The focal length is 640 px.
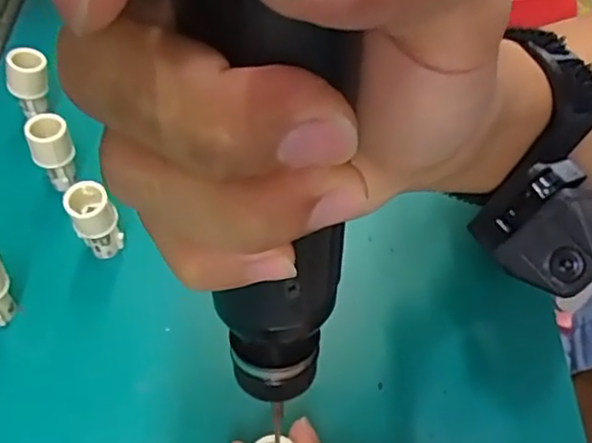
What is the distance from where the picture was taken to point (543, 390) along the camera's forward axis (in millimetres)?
276

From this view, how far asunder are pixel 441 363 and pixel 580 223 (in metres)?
0.102

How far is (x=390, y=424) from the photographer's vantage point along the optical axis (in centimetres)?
27.1

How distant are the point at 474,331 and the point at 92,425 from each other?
0.170 metres

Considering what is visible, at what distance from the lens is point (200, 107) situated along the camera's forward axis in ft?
0.338

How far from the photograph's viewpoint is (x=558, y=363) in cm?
28.0

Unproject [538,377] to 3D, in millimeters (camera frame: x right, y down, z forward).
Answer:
(106, 68, 278)

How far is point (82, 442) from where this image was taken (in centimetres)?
26.2

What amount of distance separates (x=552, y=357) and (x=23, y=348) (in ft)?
0.771

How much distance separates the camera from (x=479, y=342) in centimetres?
28.5

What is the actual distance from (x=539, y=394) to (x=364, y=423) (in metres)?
0.077

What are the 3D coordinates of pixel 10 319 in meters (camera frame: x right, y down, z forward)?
(-0.129, 0.045, 0.291)

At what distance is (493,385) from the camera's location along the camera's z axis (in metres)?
0.278

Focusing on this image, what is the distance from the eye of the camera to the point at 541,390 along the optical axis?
0.905ft

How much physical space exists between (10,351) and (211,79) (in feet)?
0.748

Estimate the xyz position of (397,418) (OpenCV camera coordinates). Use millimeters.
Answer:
(44, 85, 272)

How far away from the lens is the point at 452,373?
0.280 meters

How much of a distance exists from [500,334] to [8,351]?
22.0 centimetres
